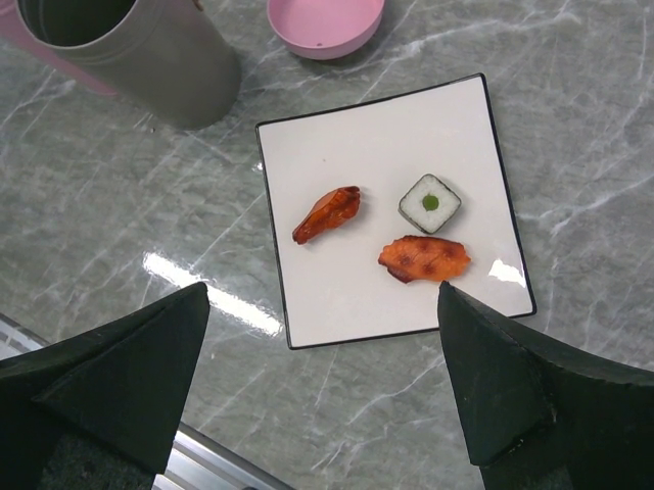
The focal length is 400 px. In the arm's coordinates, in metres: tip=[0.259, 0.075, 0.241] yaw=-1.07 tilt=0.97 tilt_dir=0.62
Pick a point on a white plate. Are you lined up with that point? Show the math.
White plate: pixel (378, 145)
Going straight down, the gripper lands at: (373, 283)
Gap right in the image ≈ 0.007 m
Gap up in the image ≈ 0.128 m
Image right, in the arm's axes = (cos(yaw), sin(yaw)) = (cos(-1.07), sin(-1.07)) = (0.480, -0.877)
Image up, in the arm's axes = (-sin(yaw), cos(yaw)) = (0.877, 0.480)
Move = gap right × image right + gap up × image up = 0.007 × (0.480, -0.877) + 0.128 × (0.877, 0.480) = (0.116, 0.055) m
Goal = tip + move = (0.259, 0.075) + (0.116, 0.055) = (0.375, 0.130) m
Distance to move = √(0.116² + 0.055²) = 0.128 m
Lined up (within 0.02 m)? 0.128 ≥ 0.02, so no
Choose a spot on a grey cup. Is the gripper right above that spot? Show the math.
Grey cup: pixel (157, 50)
Going straight down, the gripper lands at: (373, 283)
Gap right in the image ≈ -0.147 m
Gap up in the image ≈ 0.174 m
Image right, in the arm's axes = (cos(yaw), sin(yaw)) = (cos(-1.07), sin(-1.07)) = (0.480, -0.877)
Image up, in the arm's axes = (-sin(yaw), cos(yaw)) = (0.877, 0.480)
Move = gap right × image right + gap up × image up = -0.147 × (0.480, -0.877) + 0.174 × (0.877, 0.480) = (0.082, 0.212) m
Goal = tip + move = (0.259, 0.075) + (0.082, 0.212) = (0.341, 0.287) m
Distance to move = √(0.082² + 0.212²) = 0.227 m
Lined up (within 0.02 m)? 0.227 ≥ 0.02, so no
